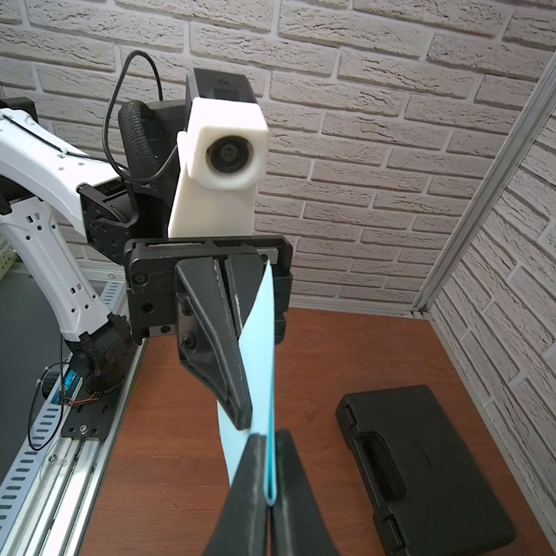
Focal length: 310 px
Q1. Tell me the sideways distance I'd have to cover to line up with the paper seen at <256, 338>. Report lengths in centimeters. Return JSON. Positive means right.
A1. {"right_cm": -0.7}

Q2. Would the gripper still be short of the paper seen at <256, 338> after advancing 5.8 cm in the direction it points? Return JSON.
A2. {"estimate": false}

